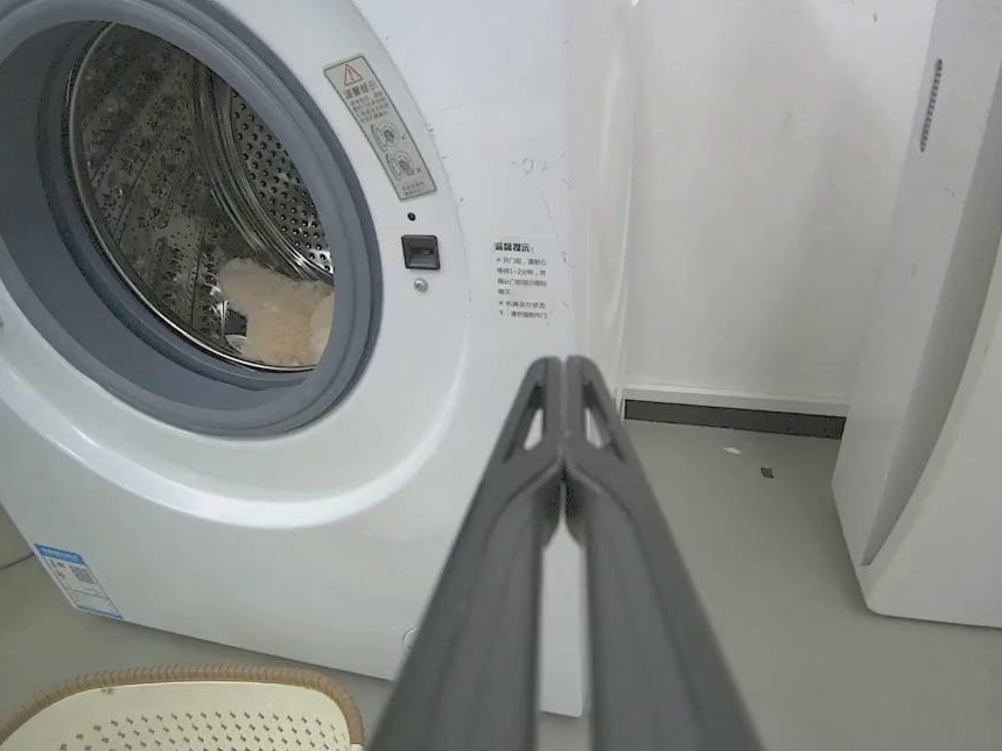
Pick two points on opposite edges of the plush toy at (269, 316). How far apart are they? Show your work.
Real size ≈ 9.4 cm
Endpoints: (255, 361), (283, 275)
Apparent size = √((283 − 255)² + (361 − 275)²) = 90 px
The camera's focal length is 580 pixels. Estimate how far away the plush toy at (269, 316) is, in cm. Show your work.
Depth = focal length × real size ÷ apparent size = 580 × 9.4 ÷ 90 = 60.6 cm
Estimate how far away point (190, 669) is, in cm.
46.2
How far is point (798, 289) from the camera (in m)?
0.827
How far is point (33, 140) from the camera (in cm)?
43.9
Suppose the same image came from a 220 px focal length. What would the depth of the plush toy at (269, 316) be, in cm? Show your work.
Depth = focal length × real size ÷ apparent size = 220 × 9.4 ÷ 90 = 23.0 cm
